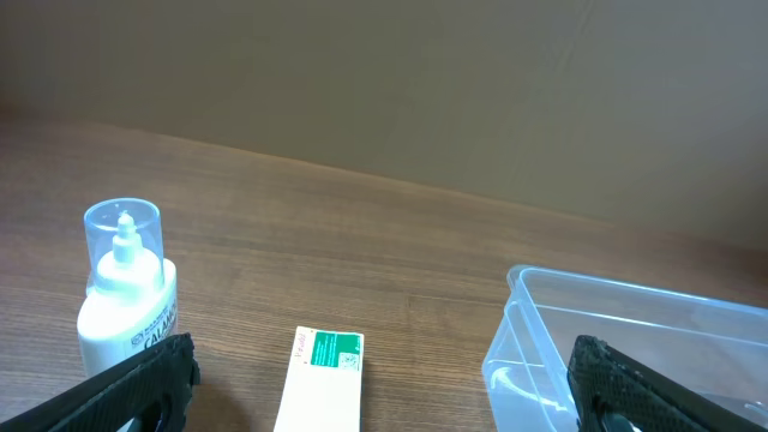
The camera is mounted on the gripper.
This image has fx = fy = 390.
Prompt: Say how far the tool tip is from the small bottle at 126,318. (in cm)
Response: 15.4 centimeters

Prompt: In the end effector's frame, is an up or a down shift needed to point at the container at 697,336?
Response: down

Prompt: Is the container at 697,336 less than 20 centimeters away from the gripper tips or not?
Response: no

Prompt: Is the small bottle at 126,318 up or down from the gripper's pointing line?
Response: down

